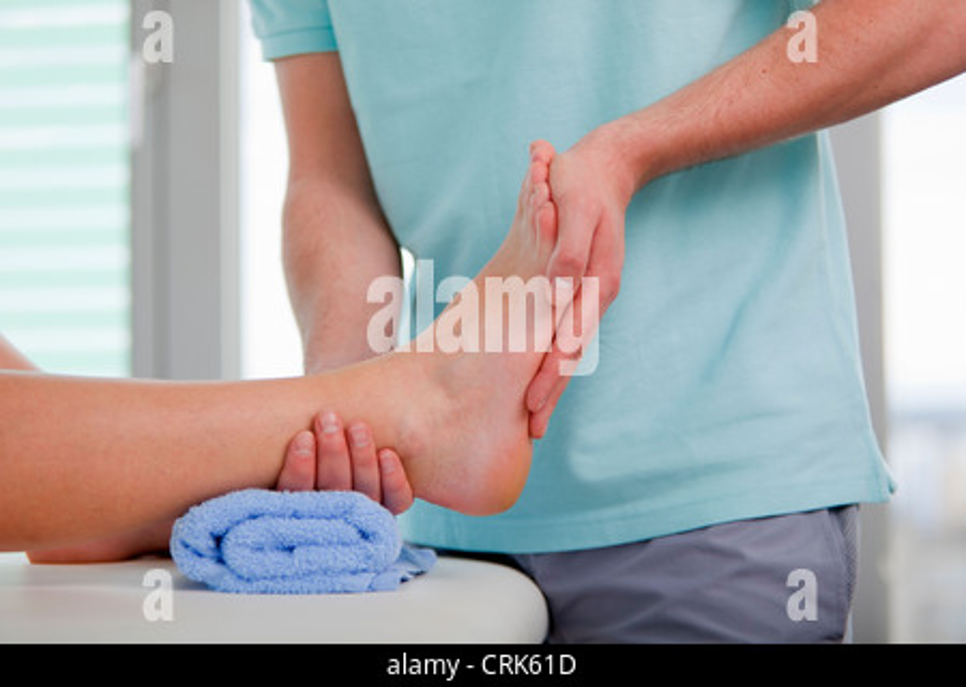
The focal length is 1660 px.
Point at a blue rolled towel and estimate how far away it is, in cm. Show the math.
Location: (295, 544)
Opposite edges: (172, 539), (434, 554)
Size in pixels = √((434 − 172)² + (554 − 539)²) = 262 px
Physical size ≈ 16.0 cm
Depth = focal length × physical size / size in pixels = 1660 × 16.0 / 262 = 101.4 cm
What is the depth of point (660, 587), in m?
1.110
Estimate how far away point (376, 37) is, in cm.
124.2
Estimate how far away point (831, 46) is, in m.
1.072
